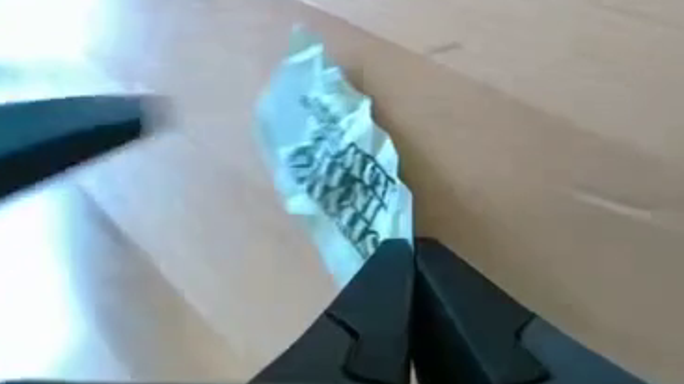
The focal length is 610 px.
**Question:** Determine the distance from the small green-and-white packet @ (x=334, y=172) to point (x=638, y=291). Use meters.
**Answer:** 0.062m

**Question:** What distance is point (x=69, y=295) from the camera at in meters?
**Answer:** 0.256m

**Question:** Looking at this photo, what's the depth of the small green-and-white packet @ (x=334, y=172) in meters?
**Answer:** 0.128m

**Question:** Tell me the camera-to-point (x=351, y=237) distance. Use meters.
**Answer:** 0.126m

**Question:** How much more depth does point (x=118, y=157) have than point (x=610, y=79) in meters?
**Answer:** 0.119m

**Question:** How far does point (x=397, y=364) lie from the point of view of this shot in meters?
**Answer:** 0.065m

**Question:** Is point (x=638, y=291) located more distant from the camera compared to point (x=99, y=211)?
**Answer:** No

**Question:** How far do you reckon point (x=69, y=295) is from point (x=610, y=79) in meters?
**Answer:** 0.235m

